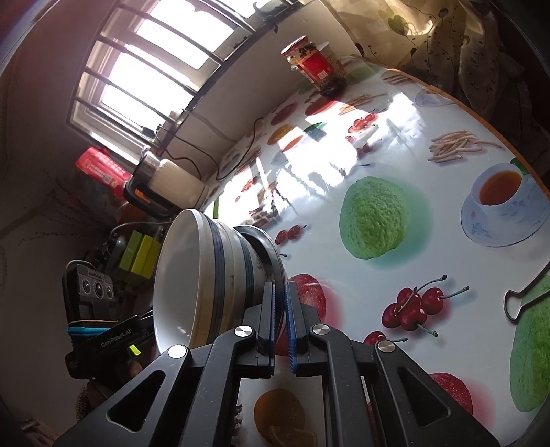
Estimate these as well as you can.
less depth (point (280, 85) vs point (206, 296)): Point (206, 296)
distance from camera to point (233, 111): 60 centimetres
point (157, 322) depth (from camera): 15 centimetres
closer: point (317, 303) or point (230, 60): Point (317, 303)
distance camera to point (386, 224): 17 centimetres
